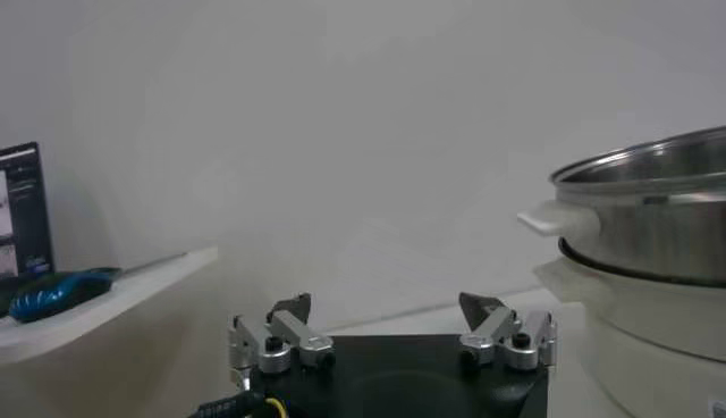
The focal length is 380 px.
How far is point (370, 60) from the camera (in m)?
0.625
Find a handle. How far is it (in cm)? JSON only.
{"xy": [568, 220], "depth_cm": 30.2}
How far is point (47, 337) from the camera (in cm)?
31.7
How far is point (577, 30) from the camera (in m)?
0.588
